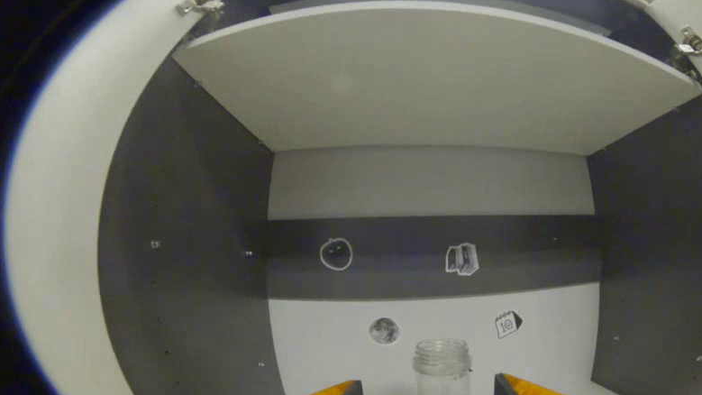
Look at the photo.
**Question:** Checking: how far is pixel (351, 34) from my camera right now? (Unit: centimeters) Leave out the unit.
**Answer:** 19.4

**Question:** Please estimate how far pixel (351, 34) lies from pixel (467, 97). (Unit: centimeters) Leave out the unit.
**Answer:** 14.7

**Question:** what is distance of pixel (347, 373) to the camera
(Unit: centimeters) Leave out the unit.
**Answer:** 34.1

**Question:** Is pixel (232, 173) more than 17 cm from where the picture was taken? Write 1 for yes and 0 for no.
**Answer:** 1

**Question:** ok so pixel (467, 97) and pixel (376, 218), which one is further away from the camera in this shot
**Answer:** pixel (376, 218)

